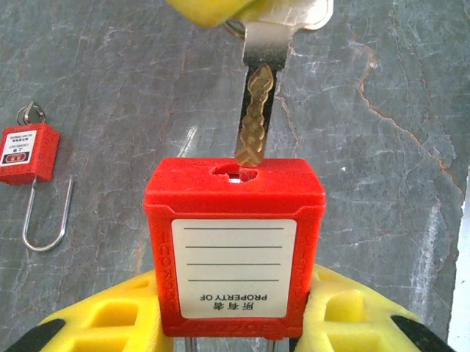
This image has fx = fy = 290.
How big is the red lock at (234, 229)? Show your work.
Physical size ≈ 4.4 cm
Opposite edges: (233, 337), (235, 162)
Size in pixels = √((235 - 233)² + (337 - 162)²) = 175 px
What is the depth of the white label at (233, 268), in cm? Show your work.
Physical size ≈ 2.6 cm
Opposite edges: (176, 268), (291, 268)
Size in pixels = 291 - 176 = 115 px
Depth = focal length · physical size / size in pixels = 290 · 2.6 / 115 = 6.6 cm
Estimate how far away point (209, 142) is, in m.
0.228
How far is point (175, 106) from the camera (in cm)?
24.7
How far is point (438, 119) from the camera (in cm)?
20.5
